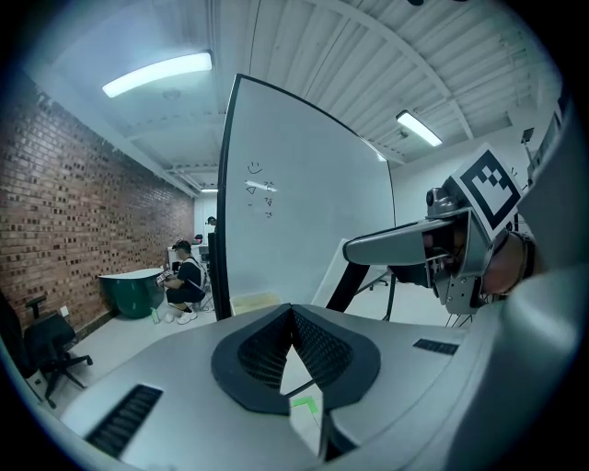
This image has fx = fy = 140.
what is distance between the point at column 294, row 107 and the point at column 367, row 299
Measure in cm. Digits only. 260.6
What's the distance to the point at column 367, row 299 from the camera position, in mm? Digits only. 2054
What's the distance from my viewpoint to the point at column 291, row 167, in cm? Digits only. 42.7
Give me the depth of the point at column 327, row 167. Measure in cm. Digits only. 52.5
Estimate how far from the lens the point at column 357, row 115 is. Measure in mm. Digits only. 1761
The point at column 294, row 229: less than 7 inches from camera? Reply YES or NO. NO.
